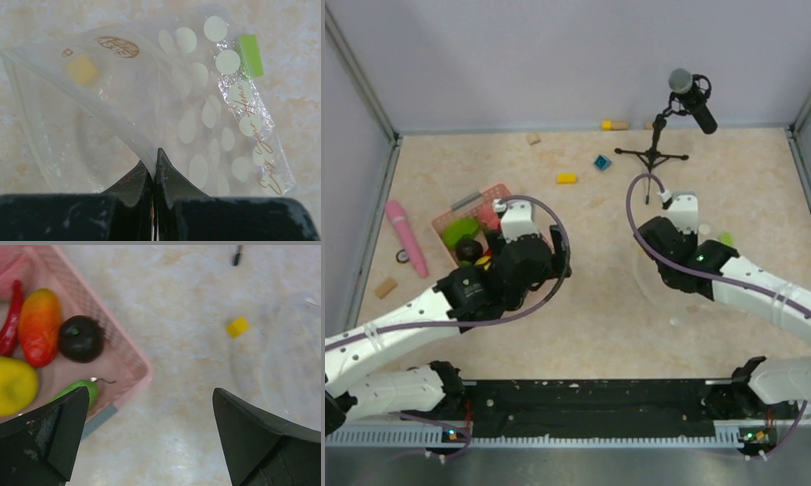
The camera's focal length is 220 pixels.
(1) Can you tell how far the basket at <123, 346> is from the camera? Reply in plain English.
Solution: Estimated at 0.285 m.
(2) Out of the surface at <1, 266> and the surface at <213, 336>, which is closer in? Reply in plain English.
Solution: The surface at <1, 266> sits closer.
(3) How far does the camera sit from the surface at <212, 292>? Reply in plain English.
Solution: Somewhere near 0.405 m.
(4) How far does the surface at <134, 447> lie from the point of view of this shot? Reply in plain English.
Solution: I'd estimate 0.320 m.
(5) What's the distance to the surface at <211, 463> from the camera position? Reply in plain English.
Solution: Its depth is about 0.347 m.
(6) Not the pixel distance, the real one: how far is the surface at <1, 266> from the basket at <123, 346>? Reply in plain English.
Solution: Approximately 0.175 m.
(7) How much distance separates the camera from the surface at <253, 259>? Reply in plain English.
Solution: Around 0.446 m.
